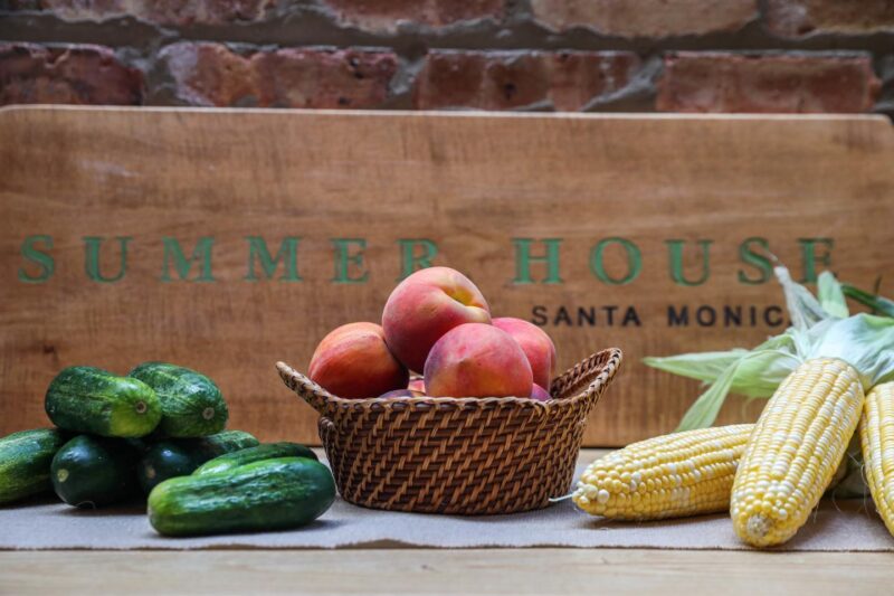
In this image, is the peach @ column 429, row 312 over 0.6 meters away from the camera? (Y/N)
Y.
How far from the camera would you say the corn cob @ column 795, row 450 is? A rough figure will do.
92 centimeters.
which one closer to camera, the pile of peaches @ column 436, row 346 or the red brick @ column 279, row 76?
The pile of peaches.
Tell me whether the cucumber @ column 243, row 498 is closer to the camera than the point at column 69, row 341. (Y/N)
Y.
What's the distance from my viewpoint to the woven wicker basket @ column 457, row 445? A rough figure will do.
93 centimeters.
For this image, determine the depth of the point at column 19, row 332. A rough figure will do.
132 centimeters.
